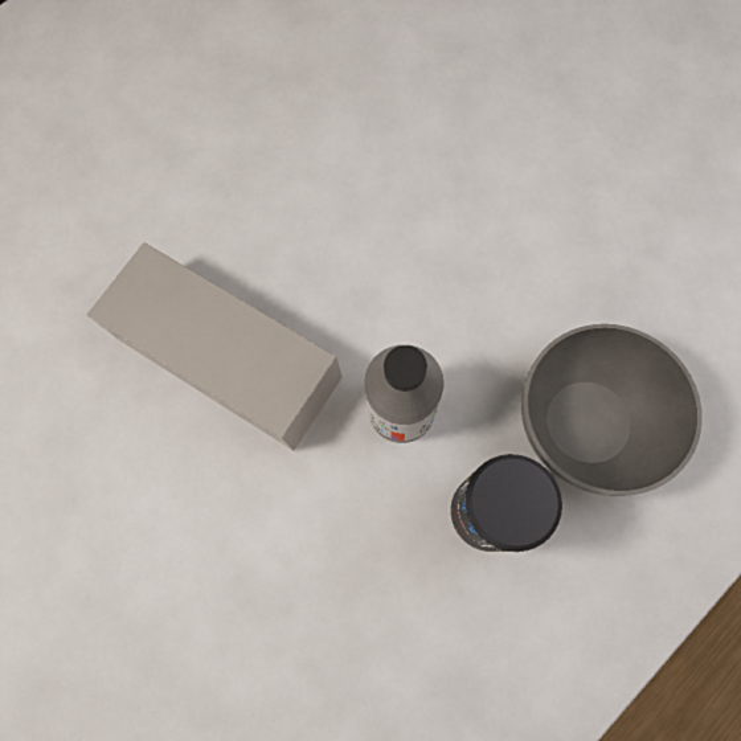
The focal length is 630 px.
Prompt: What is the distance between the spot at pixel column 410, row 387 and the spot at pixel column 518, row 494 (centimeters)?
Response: 10.3 cm

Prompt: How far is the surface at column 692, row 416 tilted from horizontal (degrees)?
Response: 81 degrees

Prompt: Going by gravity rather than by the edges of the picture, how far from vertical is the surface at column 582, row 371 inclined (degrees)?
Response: 43 degrees

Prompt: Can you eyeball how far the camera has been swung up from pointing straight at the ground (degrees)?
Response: 16 degrees

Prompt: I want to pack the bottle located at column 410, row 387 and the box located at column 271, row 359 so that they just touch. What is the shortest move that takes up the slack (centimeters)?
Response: 3.3 cm

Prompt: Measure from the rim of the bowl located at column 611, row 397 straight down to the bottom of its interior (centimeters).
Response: 6.2 cm

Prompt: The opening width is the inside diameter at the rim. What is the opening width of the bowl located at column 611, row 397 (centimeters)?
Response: 13.3 cm

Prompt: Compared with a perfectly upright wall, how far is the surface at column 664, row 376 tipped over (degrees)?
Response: 17 degrees

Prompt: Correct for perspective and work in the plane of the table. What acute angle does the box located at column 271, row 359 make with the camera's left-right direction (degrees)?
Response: 32 degrees

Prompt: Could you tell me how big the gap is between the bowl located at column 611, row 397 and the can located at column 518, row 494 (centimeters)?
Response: 1.8 cm

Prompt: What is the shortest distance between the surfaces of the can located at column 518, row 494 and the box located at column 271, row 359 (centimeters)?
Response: 14.0 cm

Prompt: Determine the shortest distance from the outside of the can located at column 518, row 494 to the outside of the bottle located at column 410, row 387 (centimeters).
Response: 5.3 cm

